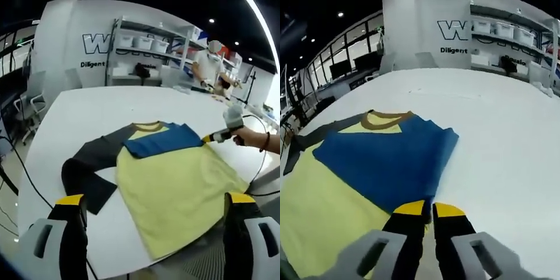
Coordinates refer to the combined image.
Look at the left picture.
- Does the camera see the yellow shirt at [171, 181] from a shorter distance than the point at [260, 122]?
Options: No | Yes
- Yes
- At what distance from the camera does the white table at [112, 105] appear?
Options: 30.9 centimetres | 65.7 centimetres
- 65.7 centimetres
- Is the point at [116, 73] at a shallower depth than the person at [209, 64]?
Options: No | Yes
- No
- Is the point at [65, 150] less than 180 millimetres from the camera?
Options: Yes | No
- No
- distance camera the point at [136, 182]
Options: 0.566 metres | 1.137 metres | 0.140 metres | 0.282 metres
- 0.282 metres
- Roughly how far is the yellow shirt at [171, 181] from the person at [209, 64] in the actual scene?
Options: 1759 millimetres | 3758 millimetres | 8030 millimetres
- 1759 millimetres
